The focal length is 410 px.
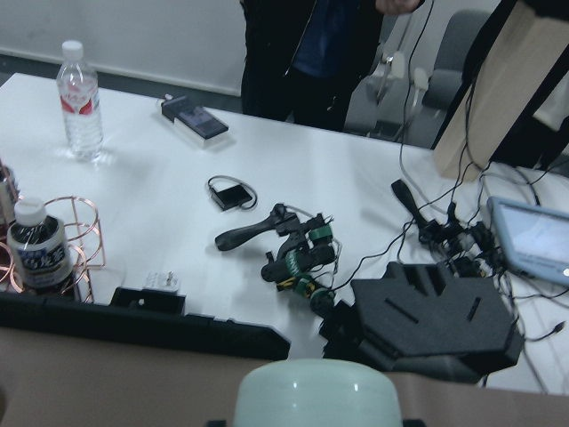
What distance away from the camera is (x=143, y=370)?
1.521 feet

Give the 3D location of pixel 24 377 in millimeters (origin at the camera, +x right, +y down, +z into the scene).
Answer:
(-276, 172, 436)

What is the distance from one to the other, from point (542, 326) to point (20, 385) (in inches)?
31.61

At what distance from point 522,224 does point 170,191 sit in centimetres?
73.8

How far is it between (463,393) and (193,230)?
0.484 metres

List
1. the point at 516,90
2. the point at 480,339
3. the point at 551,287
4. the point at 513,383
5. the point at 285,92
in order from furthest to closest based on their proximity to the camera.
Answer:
the point at 285,92 → the point at 516,90 → the point at 551,287 → the point at 513,383 → the point at 480,339

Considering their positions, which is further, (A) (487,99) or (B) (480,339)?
(A) (487,99)

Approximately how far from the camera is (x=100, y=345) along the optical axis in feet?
1.552

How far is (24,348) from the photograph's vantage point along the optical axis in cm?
45.7

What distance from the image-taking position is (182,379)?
0.465 m

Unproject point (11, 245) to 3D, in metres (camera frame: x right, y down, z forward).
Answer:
(-0.319, 0.034, 0.480)

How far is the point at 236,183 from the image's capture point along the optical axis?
0.833 m

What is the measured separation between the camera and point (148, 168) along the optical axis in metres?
0.818

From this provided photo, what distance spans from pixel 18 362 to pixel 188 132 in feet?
1.877

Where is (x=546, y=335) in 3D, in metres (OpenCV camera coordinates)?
(0.461, 0.211, 0.726)

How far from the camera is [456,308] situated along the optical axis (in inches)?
22.96

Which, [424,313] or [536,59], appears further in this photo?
[536,59]

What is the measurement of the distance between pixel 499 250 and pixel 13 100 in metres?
1.058

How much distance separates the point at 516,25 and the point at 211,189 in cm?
69.8

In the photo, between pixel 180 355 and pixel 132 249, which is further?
pixel 132 249

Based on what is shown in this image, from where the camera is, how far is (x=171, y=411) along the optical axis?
1.447ft

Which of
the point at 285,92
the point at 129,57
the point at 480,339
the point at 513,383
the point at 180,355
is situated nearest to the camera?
the point at 180,355

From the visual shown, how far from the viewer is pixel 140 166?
2.684ft
